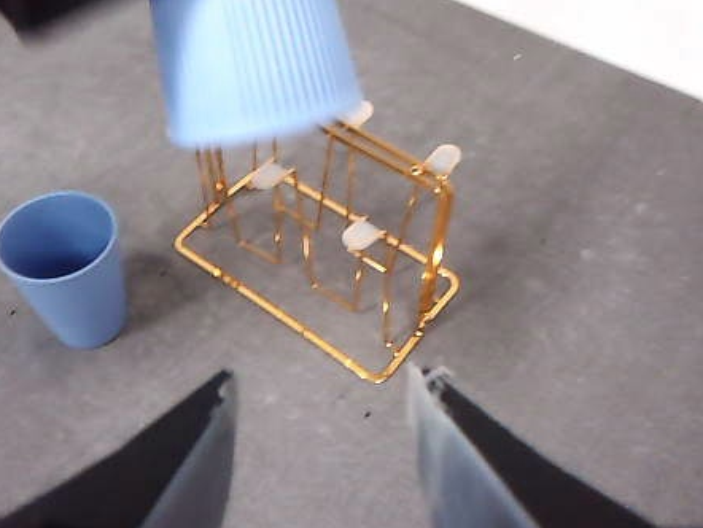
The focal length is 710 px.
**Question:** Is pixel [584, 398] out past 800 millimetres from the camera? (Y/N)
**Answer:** N

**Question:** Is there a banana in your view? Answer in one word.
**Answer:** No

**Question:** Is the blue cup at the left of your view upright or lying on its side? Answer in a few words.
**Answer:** It is upright

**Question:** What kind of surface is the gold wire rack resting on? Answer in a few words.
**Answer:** A flat grey surface

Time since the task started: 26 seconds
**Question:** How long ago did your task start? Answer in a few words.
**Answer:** 26 seconds ago

